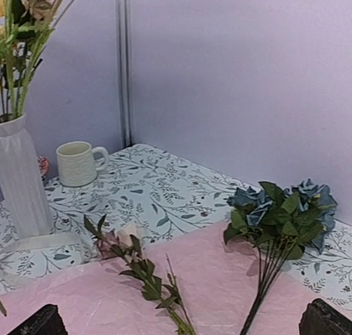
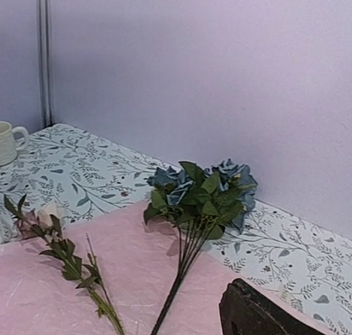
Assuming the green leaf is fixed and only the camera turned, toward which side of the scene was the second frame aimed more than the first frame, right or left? right
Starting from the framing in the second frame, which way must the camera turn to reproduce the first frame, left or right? left
